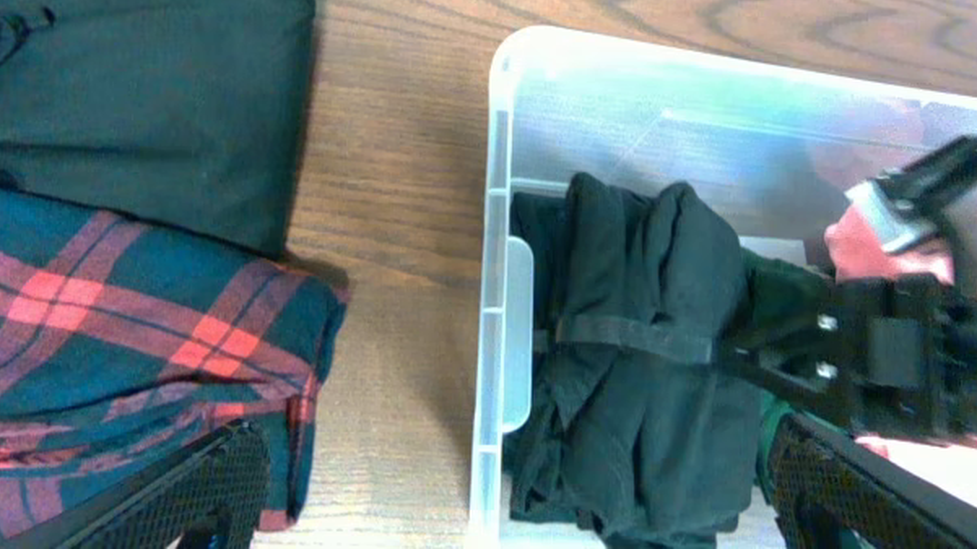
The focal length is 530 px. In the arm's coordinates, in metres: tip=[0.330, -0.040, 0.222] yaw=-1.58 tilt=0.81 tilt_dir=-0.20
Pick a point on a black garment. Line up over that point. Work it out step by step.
Black garment: pixel (148, 59)
Spot straight below the gripper: (427, 439)
Offset right in the image ~ -0.173 m
Offset up in the image ~ 0.201 m
Image right, in the arm's axes = (cos(yaw), sin(yaw)) = (cos(-1.58), sin(-1.58)) = (-0.009, -1.000)
Image up, in the arm's axes = (-sin(yaw), cos(yaw)) = (1.000, -0.009)
Move = offset right * image right + offset up * image up = -0.173 * (-0.009, -1.000) + 0.201 * (1.000, -0.009) = (0.203, 0.171) m
New position = tip + move = (0.330, -0.040) + (0.203, 0.171) = (0.533, 0.131) m
Distance to move = sqrt(0.203**2 + 0.171**2) = 0.265 m
Already lined up (within 0.02 m)? 0.265 >= 0.02, so no
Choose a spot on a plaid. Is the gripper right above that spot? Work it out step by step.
Plaid: pixel (158, 337)
Spot straight below the gripper: (427, 439)
Offset right in the image ~ -0.135 m
Offset up in the image ~ 0.045 m
Image right, in the arm's axes = (cos(yaw), sin(yaw)) = (cos(-1.58), sin(-1.58)) = (-0.009, -1.000)
Image up, in the arm's axes = (-sin(yaw), cos(yaw)) = (1.000, -0.009)
Move = offset right * image right + offset up * image up = -0.135 * (-0.009, -1.000) + 0.045 * (1.000, -0.009) = (0.046, 0.135) m
New position = tip + move = (0.330, -0.040) + (0.046, 0.135) = (0.376, 0.095) m
Distance to move = sqrt(0.046**2 + 0.135**2) = 0.143 m
Lined up (within 0.02 m)? 0.143 >= 0.02, so no
